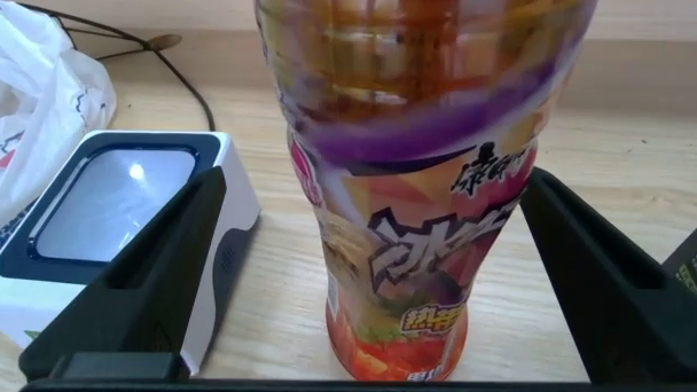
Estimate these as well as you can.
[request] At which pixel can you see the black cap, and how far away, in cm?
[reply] No black cap visible
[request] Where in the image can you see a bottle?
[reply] (415, 216)
